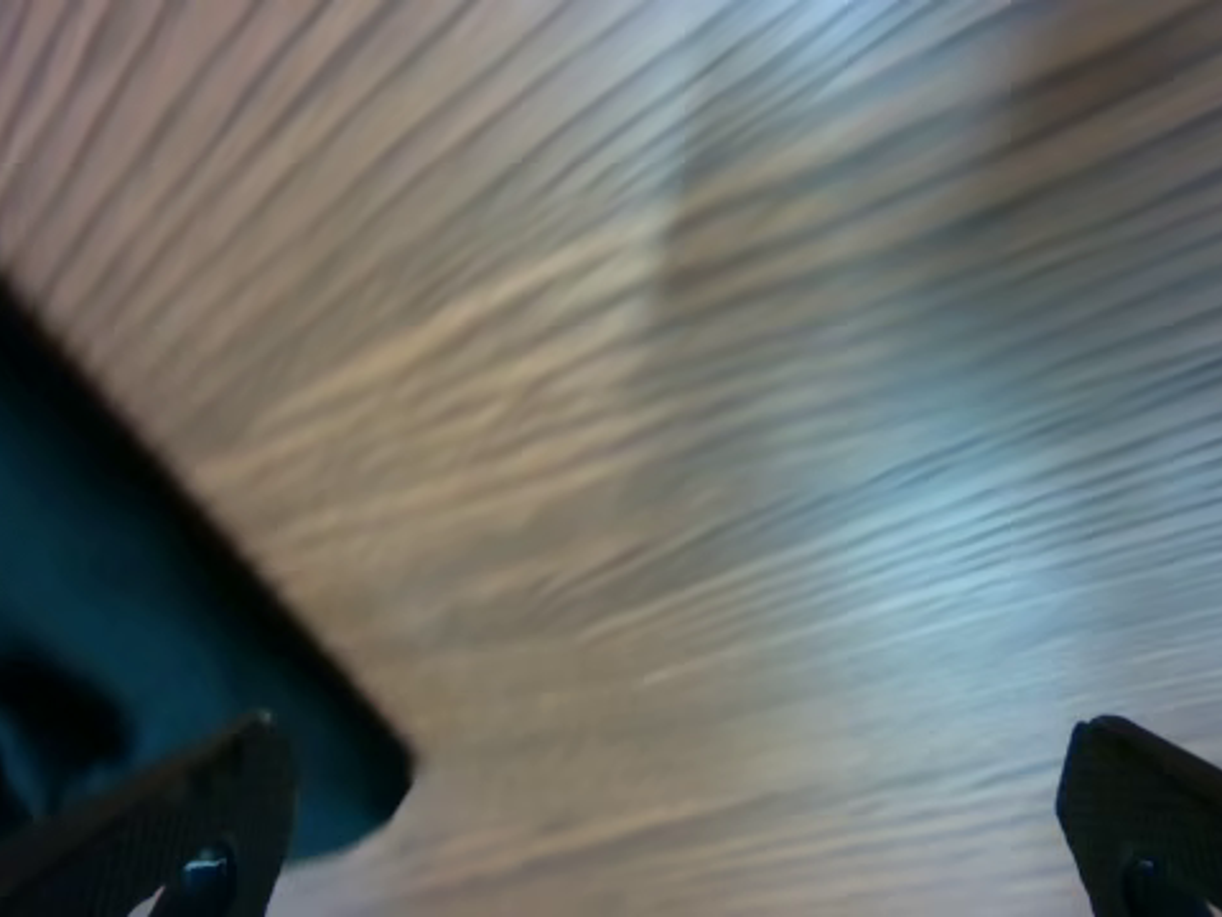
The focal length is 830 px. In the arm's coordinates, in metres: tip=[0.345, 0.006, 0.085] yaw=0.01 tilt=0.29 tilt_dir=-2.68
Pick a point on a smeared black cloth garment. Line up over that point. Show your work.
Smeared black cloth garment: at (82, 635)
Where the gripper would land: (798, 393)
Gap right in the image: about -0.218 m
Gap up in the image: about -0.108 m
Image right, in the arm's axes = (cos(yaw), sin(yaw)) = (cos(0.01), sin(0.01)) = (1.000, 0.010)
Image up, in the arm's axes = (-sin(yaw), cos(yaw)) = (-0.010, 1.000)
Move = gap right * image right + gap up * image up = -0.218 * (1.000, 0.010) + (-0.108) * (-0.010, 1.000) = (-0.217, -0.110) m
Goal = tip + move = (0.345, 0.006) + (-0.217, -0.110) = (0.128, -0.104) m
Distance to move = sqrt((-0.217)^2 + (-0.110)^2) = 0.243 m
Already lined up (within 0.02 m)? 0.243 >= 0.02, so no
